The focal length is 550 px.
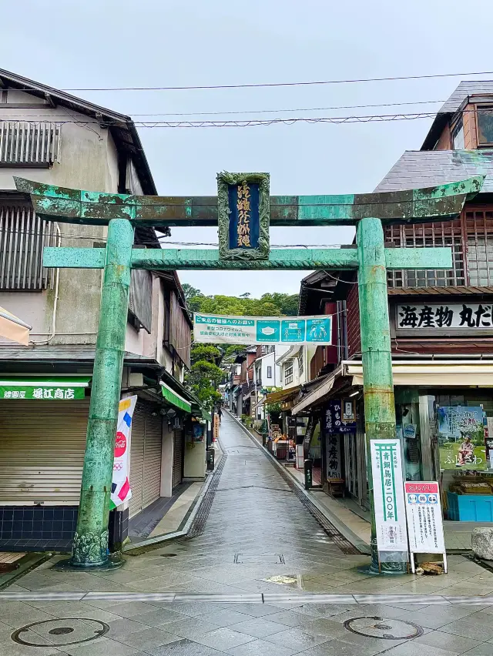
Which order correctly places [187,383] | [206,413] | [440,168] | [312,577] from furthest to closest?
[187,383] > [206,413] > [440,168] > [312,577]

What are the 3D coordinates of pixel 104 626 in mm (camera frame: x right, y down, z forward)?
(-1762, 3701, 6805)

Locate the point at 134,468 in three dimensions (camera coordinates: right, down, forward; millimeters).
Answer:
(-3024, 3793, 14805)

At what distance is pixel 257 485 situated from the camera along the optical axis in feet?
80.4

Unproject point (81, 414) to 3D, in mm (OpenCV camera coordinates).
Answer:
(-3580, 1878, 11891)

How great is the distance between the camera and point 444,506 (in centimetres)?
1354

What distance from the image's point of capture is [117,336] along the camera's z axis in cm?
1030

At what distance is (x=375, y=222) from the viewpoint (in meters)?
10.8

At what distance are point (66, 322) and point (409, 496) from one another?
7832 millimetres

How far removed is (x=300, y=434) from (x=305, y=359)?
16.6 feet

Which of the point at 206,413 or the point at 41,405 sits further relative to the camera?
the point at 206,413

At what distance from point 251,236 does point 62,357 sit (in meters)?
4.45

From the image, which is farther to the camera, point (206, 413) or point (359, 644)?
point (206, 413)

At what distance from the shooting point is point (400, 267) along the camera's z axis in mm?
10820

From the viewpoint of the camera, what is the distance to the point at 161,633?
6551mm

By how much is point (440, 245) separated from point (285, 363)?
1371 inches

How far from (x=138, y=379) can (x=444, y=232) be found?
843 cm

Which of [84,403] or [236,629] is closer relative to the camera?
[236,629]

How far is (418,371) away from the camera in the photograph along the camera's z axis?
11.7 metres

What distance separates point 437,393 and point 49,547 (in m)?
9.49

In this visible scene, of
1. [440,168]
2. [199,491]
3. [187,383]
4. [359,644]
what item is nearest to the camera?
[359,644]

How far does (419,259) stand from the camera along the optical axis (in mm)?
10742

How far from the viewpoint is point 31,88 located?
12891 mm
